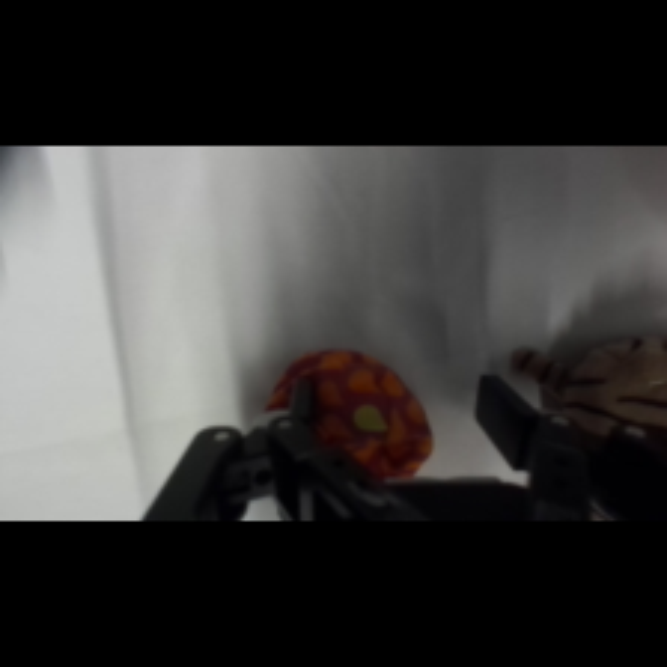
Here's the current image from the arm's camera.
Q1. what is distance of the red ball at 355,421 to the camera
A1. about 14.5 centimetres

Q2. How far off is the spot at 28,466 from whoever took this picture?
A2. about 19.2 centimetres

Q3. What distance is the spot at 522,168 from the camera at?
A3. about 15.6 centimetres

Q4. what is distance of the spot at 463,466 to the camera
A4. about 17.8 centimetres

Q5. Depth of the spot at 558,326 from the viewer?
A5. about 16.6 centimetres

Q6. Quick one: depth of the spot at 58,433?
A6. about 18.8 centimetres

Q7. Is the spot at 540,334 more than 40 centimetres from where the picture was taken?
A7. no

